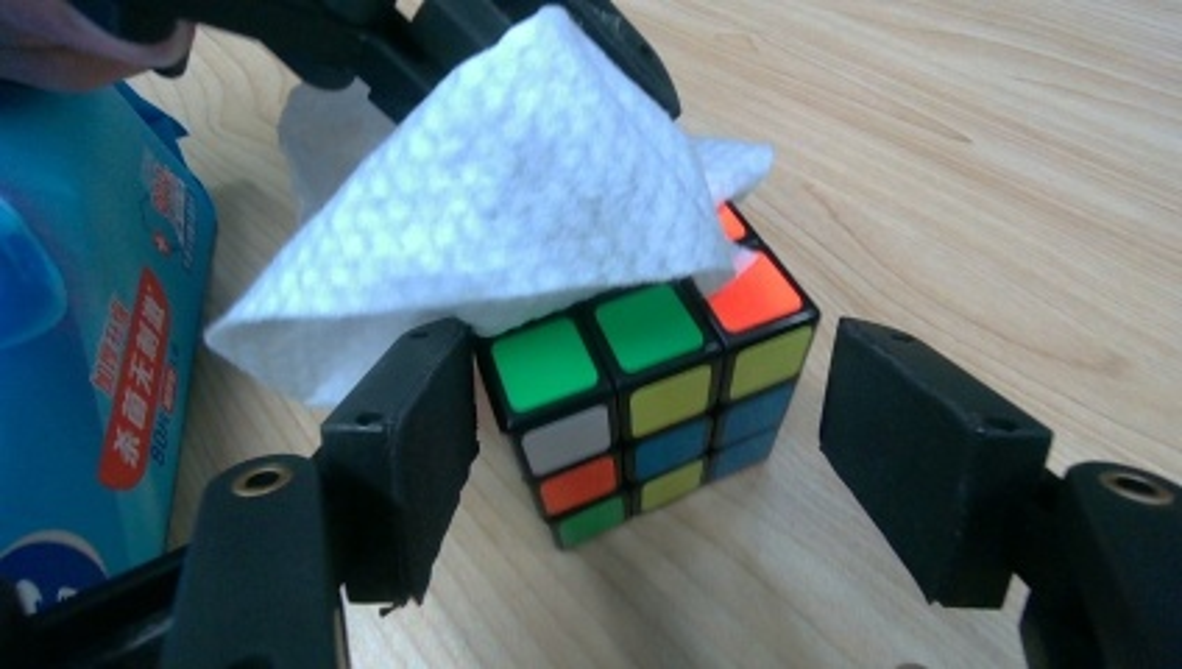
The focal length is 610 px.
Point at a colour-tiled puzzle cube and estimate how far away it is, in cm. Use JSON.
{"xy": [636, 383], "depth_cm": 8.4}
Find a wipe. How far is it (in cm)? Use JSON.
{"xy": [531, 199], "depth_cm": 8.5}
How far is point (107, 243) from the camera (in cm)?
14.0
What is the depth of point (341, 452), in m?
0.063
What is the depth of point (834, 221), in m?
0.190
